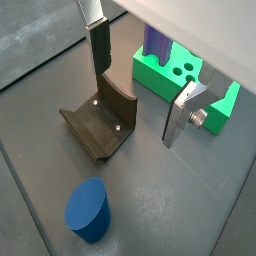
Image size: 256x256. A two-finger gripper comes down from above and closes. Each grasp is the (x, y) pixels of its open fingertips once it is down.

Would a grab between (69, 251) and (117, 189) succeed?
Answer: Yes

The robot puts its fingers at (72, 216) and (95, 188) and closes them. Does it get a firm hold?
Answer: No

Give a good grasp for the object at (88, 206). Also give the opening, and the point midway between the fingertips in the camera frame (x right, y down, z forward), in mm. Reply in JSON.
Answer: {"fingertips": [[57, 229], [120, 192]], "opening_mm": 86, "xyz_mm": [-46, 81, 204]}

